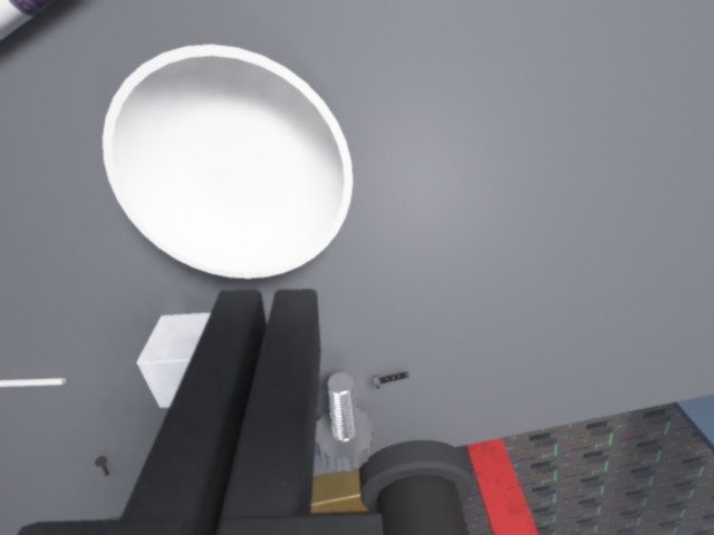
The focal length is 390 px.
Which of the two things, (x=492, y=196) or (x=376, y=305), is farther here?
(x=376, y=305)

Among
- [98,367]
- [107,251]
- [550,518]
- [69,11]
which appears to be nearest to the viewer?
[69,11]

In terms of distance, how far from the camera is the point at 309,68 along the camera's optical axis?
15.3 centimetres

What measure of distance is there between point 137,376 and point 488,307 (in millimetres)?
217

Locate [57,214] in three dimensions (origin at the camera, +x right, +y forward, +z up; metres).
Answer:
(-0.138, 0.181, 0.024)

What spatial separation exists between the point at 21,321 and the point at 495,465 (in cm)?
142.8

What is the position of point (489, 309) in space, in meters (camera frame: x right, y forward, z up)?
(0.077, 0.229, -0.024)

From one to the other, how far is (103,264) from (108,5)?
11.6 centimetres

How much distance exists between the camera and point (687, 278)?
0.224m

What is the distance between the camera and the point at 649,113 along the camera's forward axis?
170 mm

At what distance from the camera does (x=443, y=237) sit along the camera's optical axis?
0.199 m

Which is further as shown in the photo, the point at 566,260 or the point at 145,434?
the point at 145,434

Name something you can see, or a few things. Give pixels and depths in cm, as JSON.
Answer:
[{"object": "bolt", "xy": [388, 379], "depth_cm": 25.1}, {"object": "cube", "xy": [170, 353], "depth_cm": 19.3}, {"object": "bowl", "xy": [228, 161], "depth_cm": 16.7}]

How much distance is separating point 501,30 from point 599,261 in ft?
0.434

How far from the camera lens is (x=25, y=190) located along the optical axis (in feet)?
0.569

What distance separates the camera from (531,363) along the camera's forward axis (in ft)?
0.846

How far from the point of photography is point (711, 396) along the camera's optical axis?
1252 millimetres

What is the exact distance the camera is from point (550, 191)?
0.188 metres
